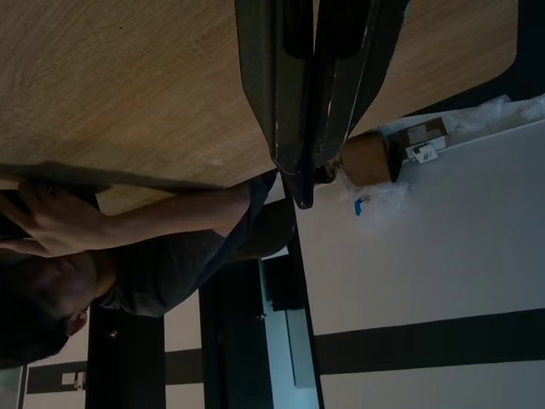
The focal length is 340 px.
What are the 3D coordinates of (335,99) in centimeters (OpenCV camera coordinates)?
(1.3, -2.2, 7.0)

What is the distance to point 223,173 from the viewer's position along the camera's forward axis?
1.793 ft

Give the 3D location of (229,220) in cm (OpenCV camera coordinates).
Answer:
(-8.1, 2.3, 64.3)

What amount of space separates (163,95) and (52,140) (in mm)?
156

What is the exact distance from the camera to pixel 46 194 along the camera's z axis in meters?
0.468

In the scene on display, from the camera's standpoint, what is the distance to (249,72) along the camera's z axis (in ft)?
0.229

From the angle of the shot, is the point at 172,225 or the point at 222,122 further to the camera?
the point at 172,225

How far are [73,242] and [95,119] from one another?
20.8 cm

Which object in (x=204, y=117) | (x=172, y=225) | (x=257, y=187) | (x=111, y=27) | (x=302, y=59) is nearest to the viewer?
(x=302, y=59)

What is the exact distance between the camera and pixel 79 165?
456mm

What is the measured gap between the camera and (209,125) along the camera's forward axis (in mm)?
407

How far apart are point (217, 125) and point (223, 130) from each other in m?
0.014

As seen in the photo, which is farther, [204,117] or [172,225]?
[172,225]

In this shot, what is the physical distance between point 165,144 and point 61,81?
14.2 cm

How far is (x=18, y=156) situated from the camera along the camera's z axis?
1.364ft

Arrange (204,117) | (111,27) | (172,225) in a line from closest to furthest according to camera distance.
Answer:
1. (111,27)
2. (204,117)
3. (172,225)

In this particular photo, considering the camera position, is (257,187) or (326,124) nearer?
(326,124)

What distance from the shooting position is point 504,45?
34.9 centimetres

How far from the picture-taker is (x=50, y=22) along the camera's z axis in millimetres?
249

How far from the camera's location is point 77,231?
18.80 inches

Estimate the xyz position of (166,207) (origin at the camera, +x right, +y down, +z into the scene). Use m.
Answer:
(-0.170, -0.001, 0.551)

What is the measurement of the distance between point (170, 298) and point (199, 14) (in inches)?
23.61

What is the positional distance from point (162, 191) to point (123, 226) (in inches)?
3.89
